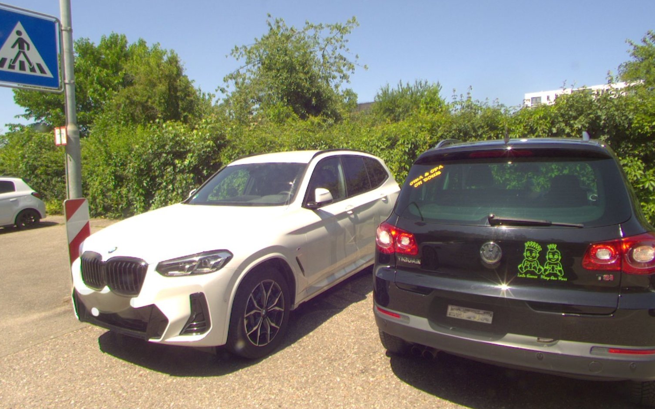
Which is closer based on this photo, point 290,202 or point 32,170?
point 290,202

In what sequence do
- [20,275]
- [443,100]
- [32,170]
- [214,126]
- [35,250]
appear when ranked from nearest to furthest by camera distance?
1. [20,275]
2. [35,250]
3. [214,126]
4. [32,170]
5. [443,100]

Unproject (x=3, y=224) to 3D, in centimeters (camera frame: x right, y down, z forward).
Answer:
(-845, 49, 1067)

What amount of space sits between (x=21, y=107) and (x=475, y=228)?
93.1ft

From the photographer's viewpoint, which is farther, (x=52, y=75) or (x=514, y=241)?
(x=52, y=75)

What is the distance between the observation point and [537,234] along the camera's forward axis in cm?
226

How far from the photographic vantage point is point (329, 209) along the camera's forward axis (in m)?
4.48

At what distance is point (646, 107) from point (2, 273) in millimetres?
10416

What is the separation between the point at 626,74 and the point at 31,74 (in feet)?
37.7

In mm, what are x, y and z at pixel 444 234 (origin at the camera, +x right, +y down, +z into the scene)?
(686, 170, 2574)

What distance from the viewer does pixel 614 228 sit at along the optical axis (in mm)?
2290

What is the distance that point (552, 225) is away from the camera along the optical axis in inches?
92.7

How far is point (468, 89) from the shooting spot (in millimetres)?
7802

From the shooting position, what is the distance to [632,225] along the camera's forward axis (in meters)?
2.25

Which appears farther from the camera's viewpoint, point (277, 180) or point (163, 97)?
point (163, 97)

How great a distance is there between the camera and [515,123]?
290 inches

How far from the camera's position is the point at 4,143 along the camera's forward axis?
1795 cm

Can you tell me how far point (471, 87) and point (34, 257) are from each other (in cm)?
852

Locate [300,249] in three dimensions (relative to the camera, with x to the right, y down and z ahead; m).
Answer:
(-0.25, 0.39, 3.84)

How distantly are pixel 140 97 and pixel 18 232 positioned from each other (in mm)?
7096

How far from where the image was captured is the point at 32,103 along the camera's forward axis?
2396 centimetres

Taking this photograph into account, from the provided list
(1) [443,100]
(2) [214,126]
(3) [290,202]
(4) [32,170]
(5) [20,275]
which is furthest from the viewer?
(1) [443,100]

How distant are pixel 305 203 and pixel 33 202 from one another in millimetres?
10514
